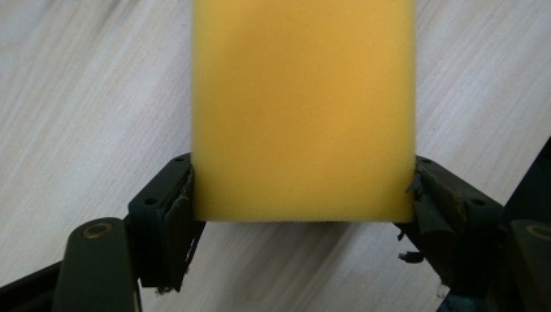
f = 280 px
Prompt: How far off is the sponge seen at (302, 109) from whoever took this picture? Measure in cm. No need to be exact. Leave out the unit.
Response: 8

Prompt: Estimate how far from the lens pixel (159, 246) is. Measure in cm. No need to be exact. Leave out the unit.
Response: 7

Prompt: From this vantage point, how far off is pixel (55, 83)? Measure in cm. No need to be exact. Leave out the unit.
Response: 13

Prompt: Would you say pixel (429, 24) or pixel (246, 176) is farther from the camera?
Response: pixel (429, 24)

Prompt: I need to know which of pixel (322, 92) and pixel (498, 191) is farther from the camera.
Response: pixel (498, 191)

Prompt: Estimate how far from the lens pixel (250, 191) is. Measure in cm. No need to be exact. Leave out the unit.
Response: 8

